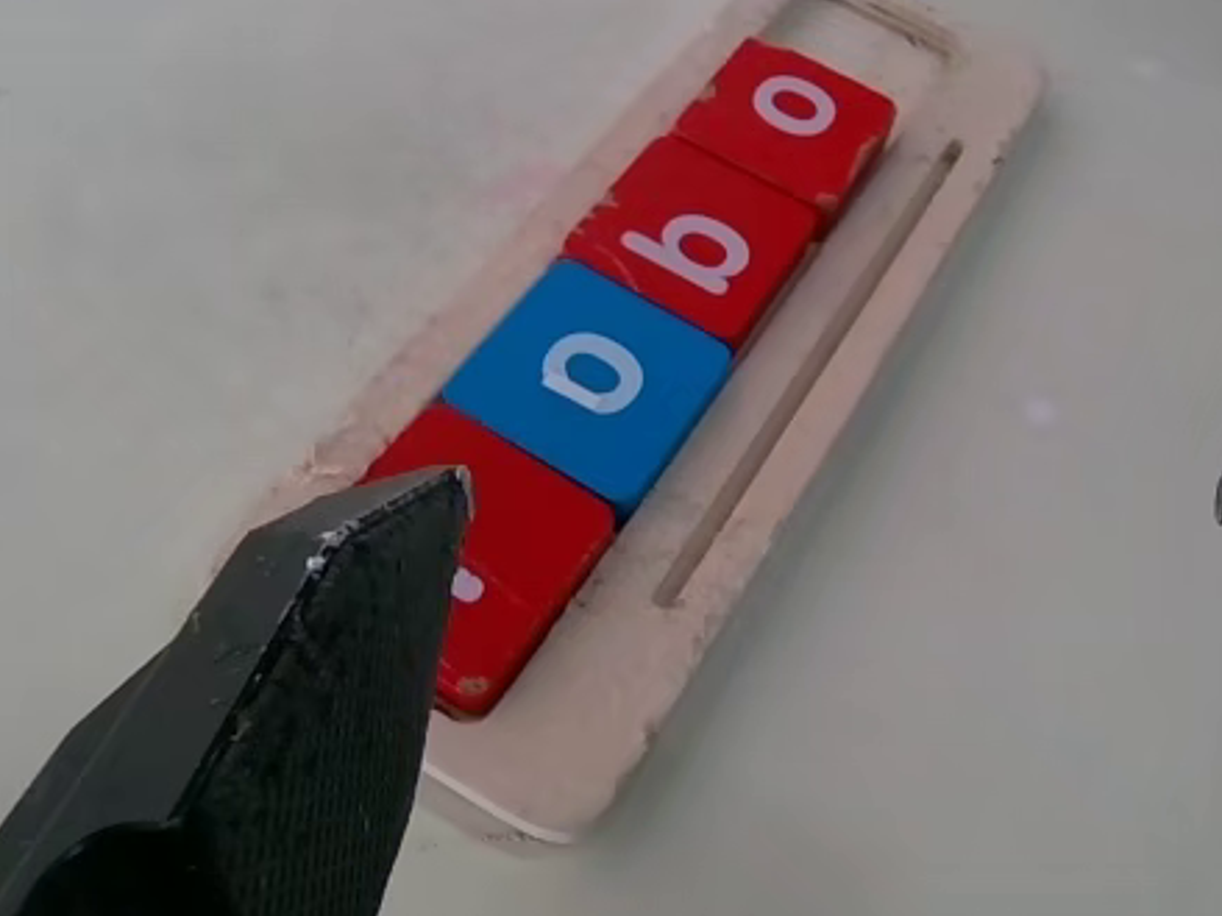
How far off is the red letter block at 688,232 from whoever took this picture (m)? 0.174 m.
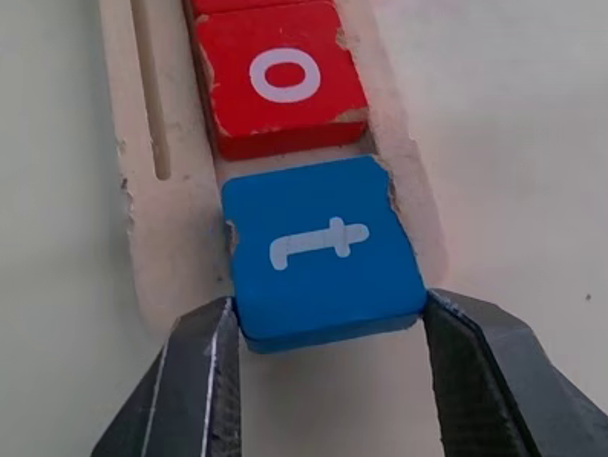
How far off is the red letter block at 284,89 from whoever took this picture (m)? 0.120 m.
